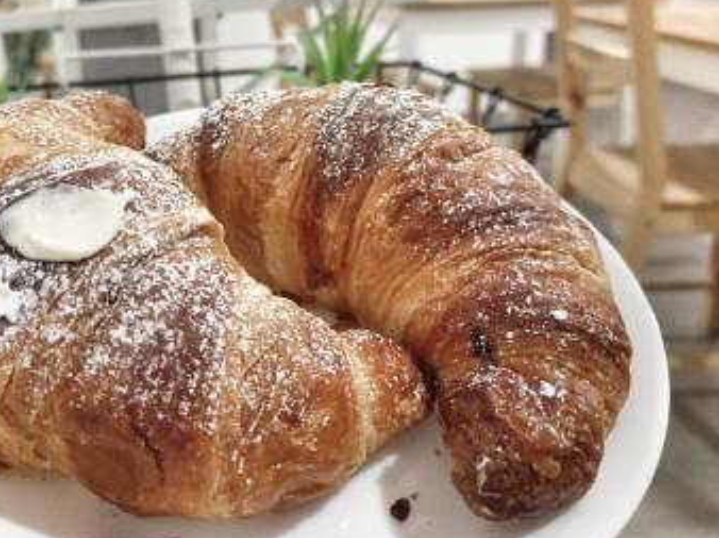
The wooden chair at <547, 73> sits two hundred twenty-four centimetres from the camera.
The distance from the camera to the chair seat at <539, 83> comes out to two hundred fourteen centimetres.
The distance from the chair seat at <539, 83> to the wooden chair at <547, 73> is twelve centimetres.
